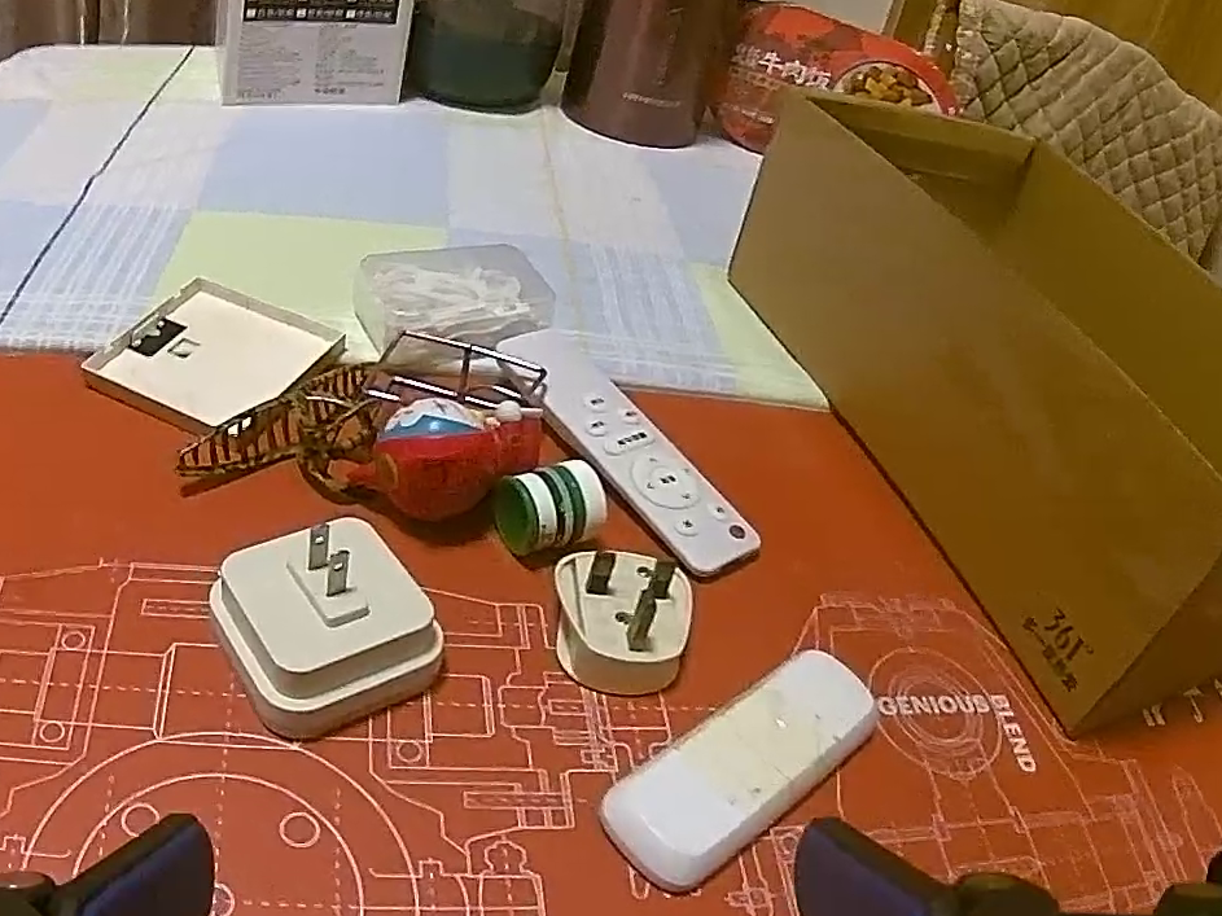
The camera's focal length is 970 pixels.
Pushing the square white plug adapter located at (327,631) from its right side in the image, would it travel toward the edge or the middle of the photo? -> the edge
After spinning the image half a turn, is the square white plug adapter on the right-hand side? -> yes
